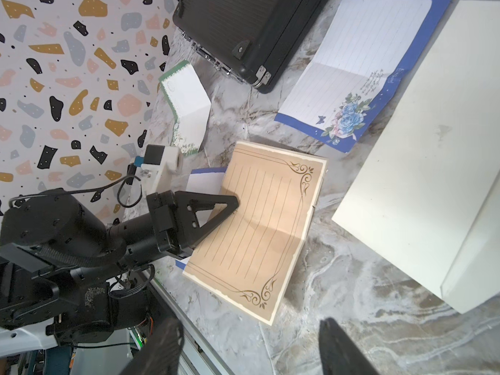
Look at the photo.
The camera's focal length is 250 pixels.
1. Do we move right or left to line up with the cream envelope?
right
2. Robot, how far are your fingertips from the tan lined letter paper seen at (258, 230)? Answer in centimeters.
21.3 cm
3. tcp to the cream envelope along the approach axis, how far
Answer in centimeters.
14.0 cm
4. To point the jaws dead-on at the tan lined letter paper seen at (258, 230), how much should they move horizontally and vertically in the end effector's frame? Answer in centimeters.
right: 0.8 cm; down: 9.2 cm
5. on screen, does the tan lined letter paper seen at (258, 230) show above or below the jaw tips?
above
